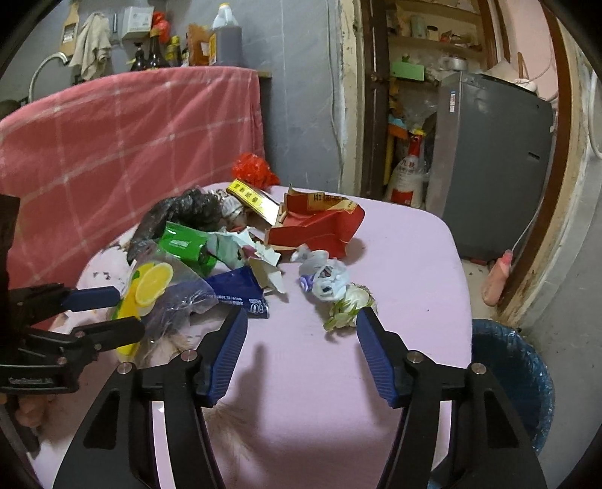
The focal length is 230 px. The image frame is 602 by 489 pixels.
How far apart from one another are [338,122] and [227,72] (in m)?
0.32

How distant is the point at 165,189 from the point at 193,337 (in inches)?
12.73

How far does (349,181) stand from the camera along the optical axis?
0.64 meters

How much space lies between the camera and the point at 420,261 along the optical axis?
21.5 centimetres

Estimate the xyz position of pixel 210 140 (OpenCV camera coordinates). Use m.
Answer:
(-0.186, -0.232, 0.422)

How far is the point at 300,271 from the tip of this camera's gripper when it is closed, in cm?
4.9

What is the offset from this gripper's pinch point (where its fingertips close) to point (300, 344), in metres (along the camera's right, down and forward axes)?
(0.000, 0.027, 0.018)

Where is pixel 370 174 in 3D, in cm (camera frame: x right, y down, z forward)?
(44.8, -47.4, 133.7)

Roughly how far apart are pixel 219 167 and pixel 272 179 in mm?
163

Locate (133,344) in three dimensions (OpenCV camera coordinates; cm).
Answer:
(-11.9, 6.8, 12.5)

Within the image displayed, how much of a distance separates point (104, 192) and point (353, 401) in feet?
1.31

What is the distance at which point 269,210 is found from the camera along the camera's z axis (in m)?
0.26

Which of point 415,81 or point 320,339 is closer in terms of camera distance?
point 320,339

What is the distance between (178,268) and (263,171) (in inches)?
9.16

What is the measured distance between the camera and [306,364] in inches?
5.33

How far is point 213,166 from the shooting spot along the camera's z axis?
45.8 centimetres

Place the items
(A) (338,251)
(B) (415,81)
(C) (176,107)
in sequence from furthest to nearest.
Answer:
(B) (415,81)
(C) (176,107)
(A) (338,251)

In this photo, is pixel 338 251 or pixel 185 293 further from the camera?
pixel 338 251

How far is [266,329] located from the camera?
15.9 centimetres

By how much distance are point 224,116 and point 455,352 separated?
1.817 feet

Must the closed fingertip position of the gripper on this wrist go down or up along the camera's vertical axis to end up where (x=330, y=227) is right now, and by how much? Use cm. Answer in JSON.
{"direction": "up", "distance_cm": 5.7}

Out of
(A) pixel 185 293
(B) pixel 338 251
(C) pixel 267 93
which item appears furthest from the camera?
(C) pixel 267 93

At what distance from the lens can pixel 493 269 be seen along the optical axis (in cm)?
69.0

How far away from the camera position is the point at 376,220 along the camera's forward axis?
287 mm

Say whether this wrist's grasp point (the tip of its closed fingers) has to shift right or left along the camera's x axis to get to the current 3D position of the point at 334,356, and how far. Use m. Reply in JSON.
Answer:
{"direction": "right", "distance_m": 0.022}

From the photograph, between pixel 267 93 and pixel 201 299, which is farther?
pixel 267 93

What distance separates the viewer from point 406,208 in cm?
31.5
